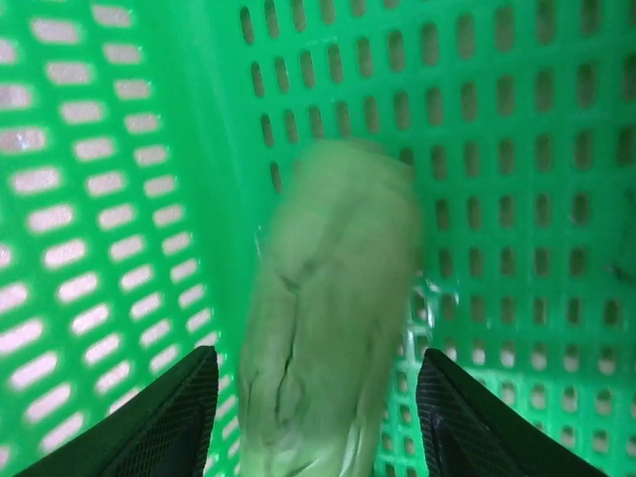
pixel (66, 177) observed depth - 3 inches.
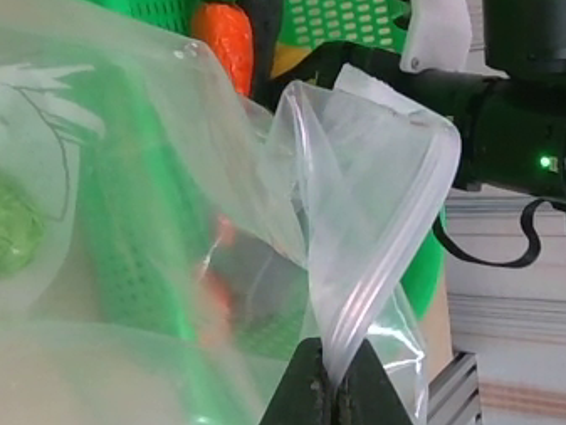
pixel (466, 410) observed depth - 30 inches.
